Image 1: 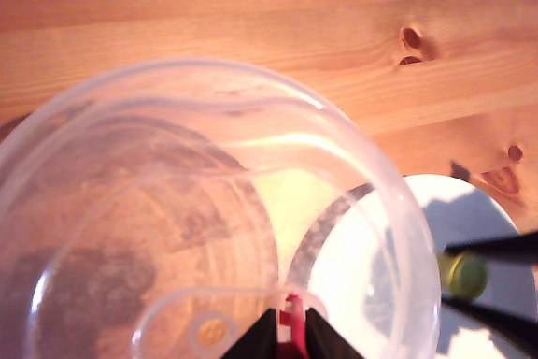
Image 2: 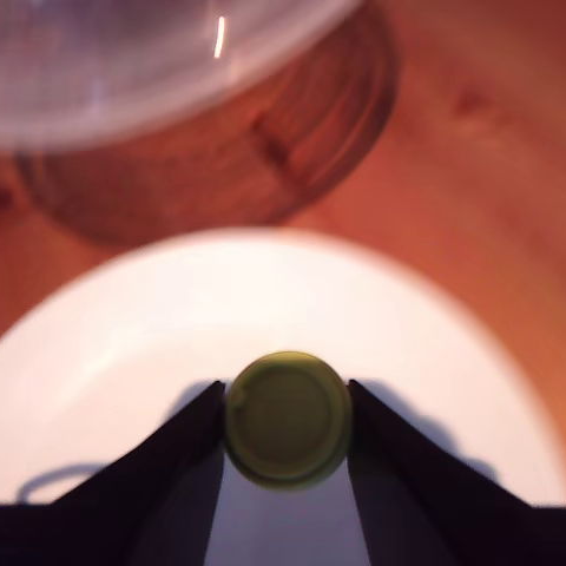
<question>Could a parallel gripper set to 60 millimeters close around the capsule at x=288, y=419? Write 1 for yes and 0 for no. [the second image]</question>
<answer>1</answer>
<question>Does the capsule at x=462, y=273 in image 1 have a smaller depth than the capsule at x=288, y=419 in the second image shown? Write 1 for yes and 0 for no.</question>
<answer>0</answer>
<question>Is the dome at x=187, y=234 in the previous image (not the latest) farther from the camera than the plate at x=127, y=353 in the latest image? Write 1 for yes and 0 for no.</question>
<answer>1</answer>
